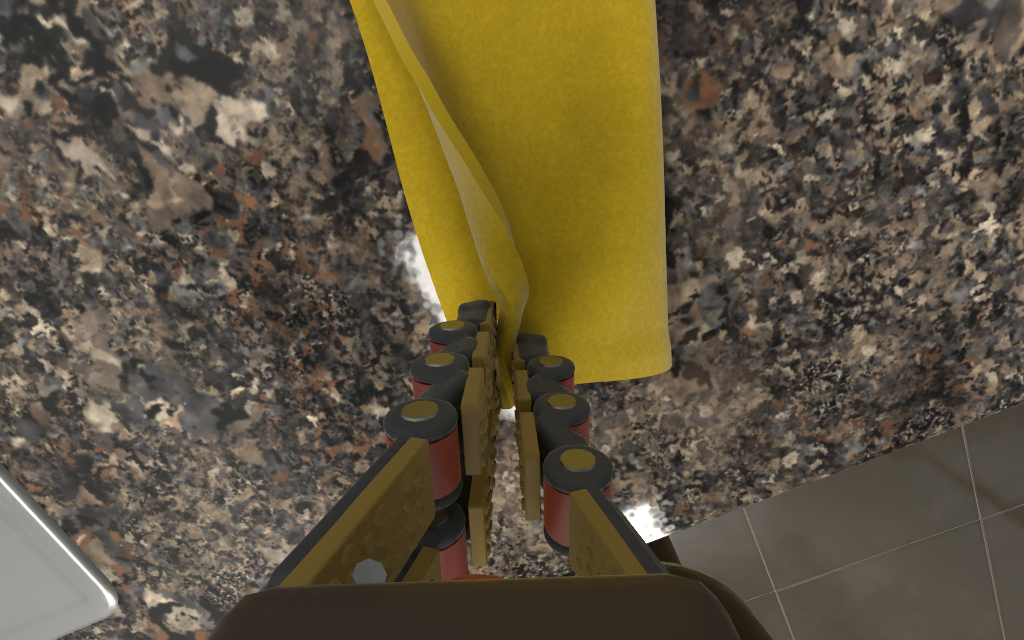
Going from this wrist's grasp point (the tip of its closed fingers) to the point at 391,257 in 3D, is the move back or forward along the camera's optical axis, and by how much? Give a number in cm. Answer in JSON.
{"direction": "forward", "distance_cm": 6.2}

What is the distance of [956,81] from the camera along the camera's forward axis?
209 mm

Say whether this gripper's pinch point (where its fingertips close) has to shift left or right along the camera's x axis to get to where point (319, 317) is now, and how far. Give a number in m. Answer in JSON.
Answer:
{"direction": "left", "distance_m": 0.091}

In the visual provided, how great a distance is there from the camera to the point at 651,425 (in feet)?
0.849

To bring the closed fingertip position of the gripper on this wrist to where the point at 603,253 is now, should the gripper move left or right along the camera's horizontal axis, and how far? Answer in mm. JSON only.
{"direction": "right", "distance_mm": 39}

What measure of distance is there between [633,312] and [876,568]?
1770 mm

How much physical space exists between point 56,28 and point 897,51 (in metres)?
0.346

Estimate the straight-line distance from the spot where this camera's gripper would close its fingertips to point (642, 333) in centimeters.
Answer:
7.6

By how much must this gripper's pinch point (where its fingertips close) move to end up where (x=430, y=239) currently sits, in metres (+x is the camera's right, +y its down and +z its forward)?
(-0.034, -0.056, 0.054)

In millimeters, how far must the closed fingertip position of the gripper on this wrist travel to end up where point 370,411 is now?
115

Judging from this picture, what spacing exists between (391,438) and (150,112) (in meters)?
0.206

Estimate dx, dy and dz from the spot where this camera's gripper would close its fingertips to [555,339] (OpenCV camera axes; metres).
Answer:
(0.020, -0.011, 0.030)

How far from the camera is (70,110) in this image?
0.684ft

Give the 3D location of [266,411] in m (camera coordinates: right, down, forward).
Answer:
(-0.127, 0.047, 0.254)

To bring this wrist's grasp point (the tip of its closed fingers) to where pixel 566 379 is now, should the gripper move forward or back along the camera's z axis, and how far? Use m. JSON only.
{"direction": "back", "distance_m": 0.018}

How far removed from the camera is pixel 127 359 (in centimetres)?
24.4

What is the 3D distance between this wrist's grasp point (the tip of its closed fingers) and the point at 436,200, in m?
0.093

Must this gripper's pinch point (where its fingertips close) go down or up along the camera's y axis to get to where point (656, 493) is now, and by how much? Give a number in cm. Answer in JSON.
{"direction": "down", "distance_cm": 7.7}

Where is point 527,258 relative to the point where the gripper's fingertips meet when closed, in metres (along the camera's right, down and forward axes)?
(0.009, -0.044, 0.032)

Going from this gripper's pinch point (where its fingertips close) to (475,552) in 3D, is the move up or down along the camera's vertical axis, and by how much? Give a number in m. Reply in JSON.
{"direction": "down", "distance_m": 0.036}
